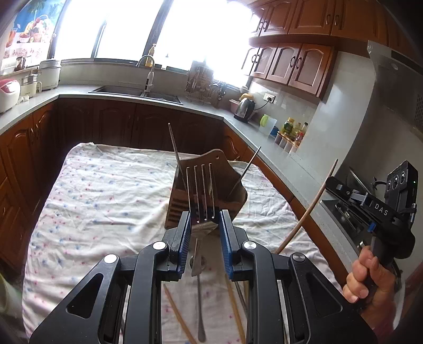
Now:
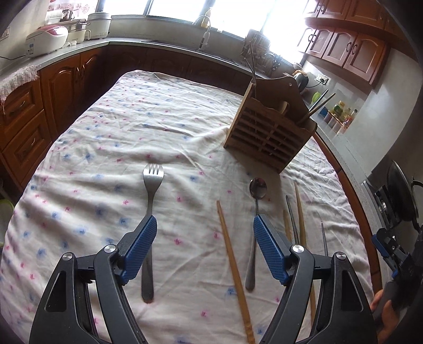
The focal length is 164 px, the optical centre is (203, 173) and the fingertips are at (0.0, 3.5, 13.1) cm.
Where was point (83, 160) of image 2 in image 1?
[58, 265]
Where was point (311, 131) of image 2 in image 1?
[242, 203]
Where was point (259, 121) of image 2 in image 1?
[189, 207]
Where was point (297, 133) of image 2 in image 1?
[228, 208]
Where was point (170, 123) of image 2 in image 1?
[115, 214]
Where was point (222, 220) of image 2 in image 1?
[170, 297]
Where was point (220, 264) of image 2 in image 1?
[174, 328]
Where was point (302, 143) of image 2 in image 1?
[236, 213]
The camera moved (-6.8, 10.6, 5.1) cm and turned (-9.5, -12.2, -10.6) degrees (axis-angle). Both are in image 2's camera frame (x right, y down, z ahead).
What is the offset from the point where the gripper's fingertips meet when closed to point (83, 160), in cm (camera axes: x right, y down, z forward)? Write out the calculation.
Same point in image 1: (58, 265)
Lens distortion: too large to triangulate
Depth by eye ~ 19.8 cm
Right of the camera ~ -18.0 cm
Down from the camera ~ -2.0 cm
From the fingertips = (right, down, depth) - fingertips = (-18.0, -2.0, 19.8) - (0.0, 3.5, 13.1) = (-18.0, -5.5, 6.7) cm
Would closing now pinch that exact spot? no
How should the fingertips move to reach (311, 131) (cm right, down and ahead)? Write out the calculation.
Same point in image 1: (242, 203)
Lens distortion: too large to triangulate
Depth by eye ~ 25.5 cm
Right of the camera ~ 20.5 cm
Down from the camera ~ -8.0 cm
From the fingertips = (right, down, depth) - fingertips = (20.5, -8.0, 25.5) - (0.0, 3.5, 13.1) = (20.5, -11.5, 12.4) cm
Would closing now pinch that exact spot? no
